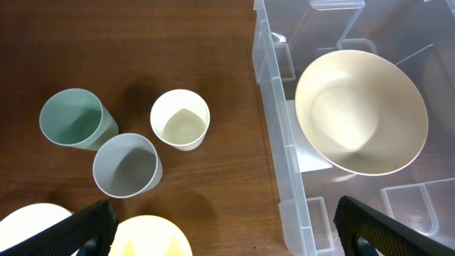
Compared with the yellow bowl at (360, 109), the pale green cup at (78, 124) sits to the left in the photo.
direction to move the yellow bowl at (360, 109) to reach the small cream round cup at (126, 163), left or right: left
